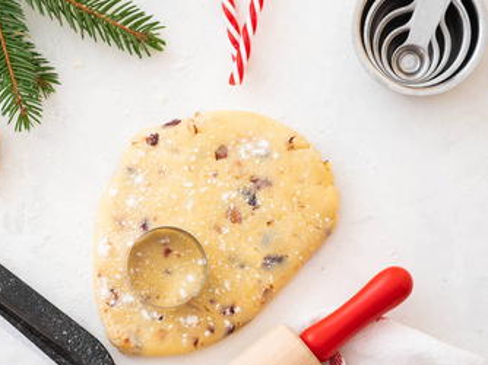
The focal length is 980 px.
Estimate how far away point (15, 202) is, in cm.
68.8
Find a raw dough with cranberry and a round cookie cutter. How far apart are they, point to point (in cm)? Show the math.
Raw dough with cranberry: pixel (224, 210), depth: about 67.2 cm
Round cookie cutter: pixel (155, 238), depth: about 66.3 cm
Gap in the image plane: about 5.1 cm
Depth gap = 67.2 - 66.3 = 0.9 cm
Total distance = sqrt(gap in the image plane^2 + depth gap^2) = sqrt(5.1^2 + 0.9^2) = 5.2 cm
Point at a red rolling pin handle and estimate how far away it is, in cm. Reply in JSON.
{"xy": [358, 311], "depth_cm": 63.5}
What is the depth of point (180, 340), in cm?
66.7
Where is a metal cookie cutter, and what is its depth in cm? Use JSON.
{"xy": [167, 266], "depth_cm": 66.4}
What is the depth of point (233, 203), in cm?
67.2
